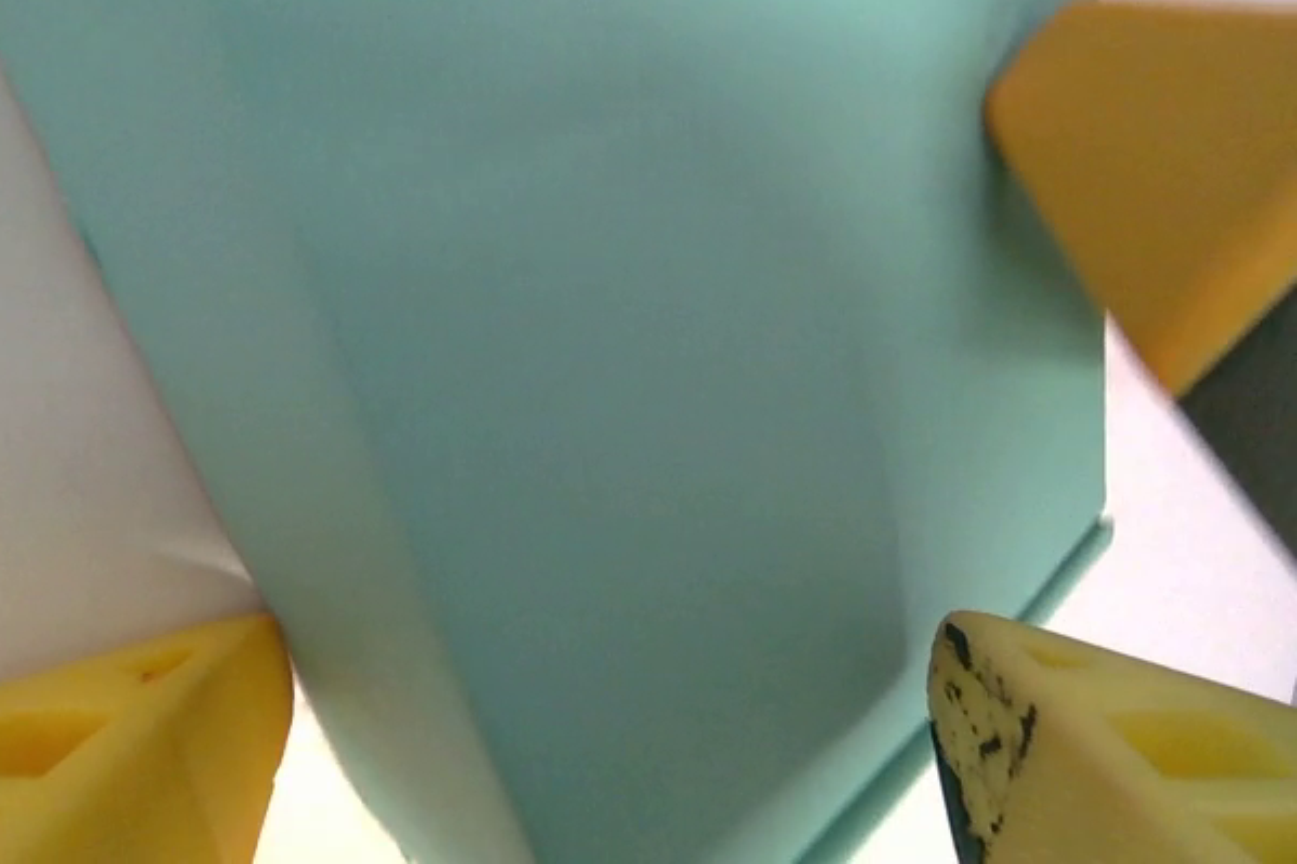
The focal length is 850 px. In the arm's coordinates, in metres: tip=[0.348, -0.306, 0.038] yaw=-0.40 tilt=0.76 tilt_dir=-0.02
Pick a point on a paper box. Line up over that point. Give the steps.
Paper box: at (626, 302)
Spot straight below the gripper: (613, 659)
Error right in the picture ≈ -0.008 m
Error up in the picture ≈ 0.041 m
Picture right, in the arm's axes = (cos(yaw), sin(yaw)) = (cos(-0.40), sin(-0.40)) = (0.921, -0.389)
Picture up, in the arm's axes = (-sin(yaw), cos(yaw)) = (0.389, 0.921)
Move = error right · picture right + error up · picture up = -0.008 · (0.921, -0.389) + 0.041 · (0.389, 0.921) = (0.009, 0.041) m
Target = tip + move = (0.348, -0.306) + (0.009, 0.041) = (0.357, -0.265) m
Distance to move = √(0.009² + 0.041²) = 0.042 m
Lined up to begin with (within 0.02 m)? 0.042 ≥ 0.02, so no
